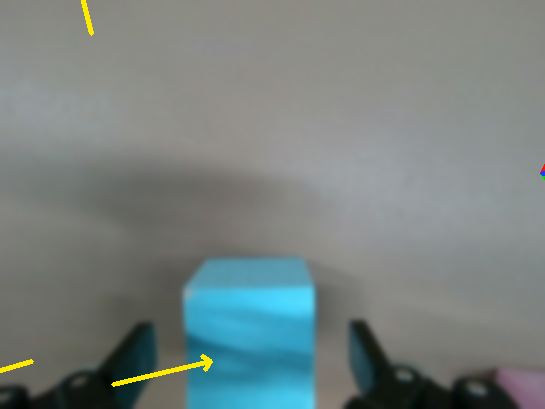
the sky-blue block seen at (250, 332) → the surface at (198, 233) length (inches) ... 3
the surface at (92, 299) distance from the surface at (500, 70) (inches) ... 11
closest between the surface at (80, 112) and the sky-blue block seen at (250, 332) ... sky-blue block seen at (250, 332)
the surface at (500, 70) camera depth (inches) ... 8
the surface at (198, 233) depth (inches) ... 8
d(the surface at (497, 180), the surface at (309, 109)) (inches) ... 5
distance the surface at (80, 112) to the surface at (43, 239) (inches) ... 3
